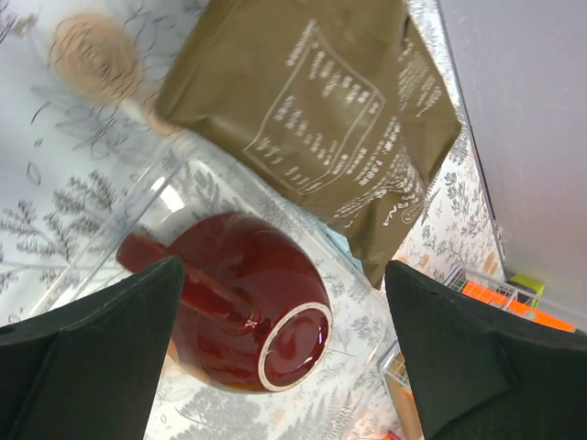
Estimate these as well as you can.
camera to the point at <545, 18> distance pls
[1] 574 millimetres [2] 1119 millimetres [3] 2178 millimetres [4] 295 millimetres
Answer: 4
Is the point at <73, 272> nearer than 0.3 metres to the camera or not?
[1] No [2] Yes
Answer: 2
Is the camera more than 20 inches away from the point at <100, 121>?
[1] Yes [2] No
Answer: 2
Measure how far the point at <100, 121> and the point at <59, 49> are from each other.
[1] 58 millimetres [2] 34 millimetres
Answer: 2
